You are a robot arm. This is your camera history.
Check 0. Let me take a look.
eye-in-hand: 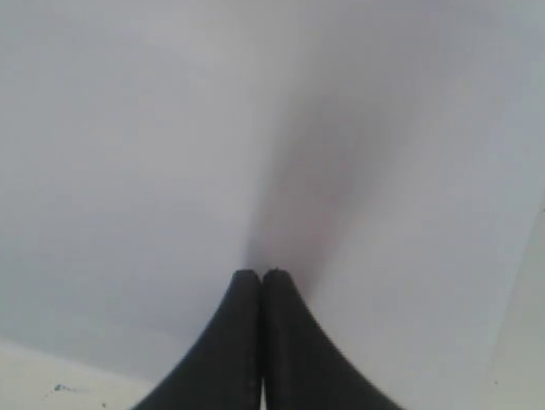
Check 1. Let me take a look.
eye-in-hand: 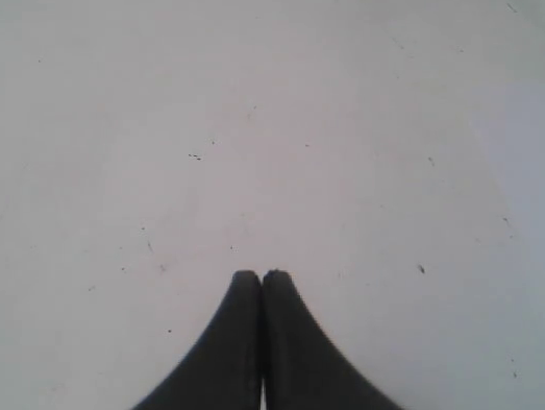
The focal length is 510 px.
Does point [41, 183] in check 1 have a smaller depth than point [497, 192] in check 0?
No.
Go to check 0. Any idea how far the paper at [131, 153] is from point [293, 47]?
4.9 centimeters.
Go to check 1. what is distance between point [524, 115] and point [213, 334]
30.6 centimeters.
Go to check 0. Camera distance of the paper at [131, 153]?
12.7 centimeters.
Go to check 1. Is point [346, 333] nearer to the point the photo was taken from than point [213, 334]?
No.
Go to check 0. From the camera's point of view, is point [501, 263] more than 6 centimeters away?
Yes.
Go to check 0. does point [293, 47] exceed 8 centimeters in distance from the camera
Yes.
